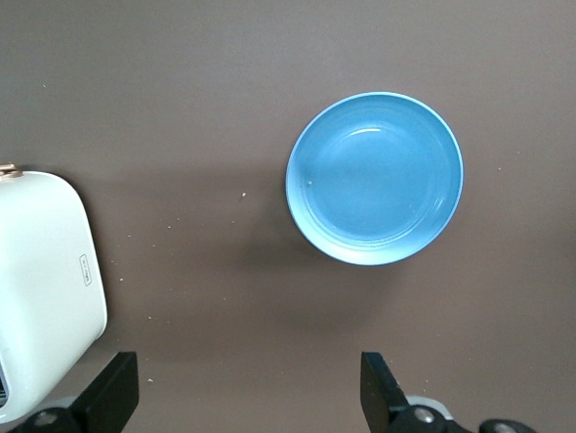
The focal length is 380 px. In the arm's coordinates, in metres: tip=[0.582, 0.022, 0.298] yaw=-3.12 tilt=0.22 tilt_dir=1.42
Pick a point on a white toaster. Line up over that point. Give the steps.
White toaster: pixel (28, 281)
Where the gripper would land: (274, 191)
Error right in the image: about -0.226 m
Error up in the image: about -0.049 m
Image right, in the arm's axes = (cos(yaw), sin(yaw)) = (cos(-3.12), sin(-3.12)) = (-1.000, -0.022)
Image up, in the arm's axes = (-sin(yaw), cos(yaw)) = (0.022, -1.000)
Move = error right * image right + error up * image up = -0.226 * (-1.000, -0.022) + (-0.049) * (0.022, -1.000) = (0.225, 0.054) m
New position = tip + move = (0.582, 0.022) + (0.225, 0.054) = (0.807, 0.076) m
Length of the move = sqrt(0.225^2 + 0.054^2) = 0.231 m
Already lined up (within 0.02 m)? 0.231 >= 0.02, so no
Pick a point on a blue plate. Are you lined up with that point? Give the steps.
Blue plate: pixel (376, 178)
Where the gripper would land: (274, 191)
Error right in the image: about 0.120 m
Error up in the image: about 0.014 m
Image right, in the arm's axes = (cos(yaw), sin(yaw)) = (cos(-3.12), sin(-3.12)) = (-1.000, -0.022)
Image up, in the arm's axes = (-sin(yaw), cos(yaw)) = (0.022, -1.000)
Move = error right * image right + error up * image up = 0.120 * (-1.000, -0.022) + 0.014 * (0.022, -1.000) = (-0.120, -0.017) m
New position = tip + move = (0.582, 0.022) + (-0.120, -0.017) = (0.462, 0.005) m
Length of the move = sqrt((-0.120)^2 + (-0.017)^2) = 0.121 m
Lined up (within 0.02 m)? 0.121 >= 0.02, so no
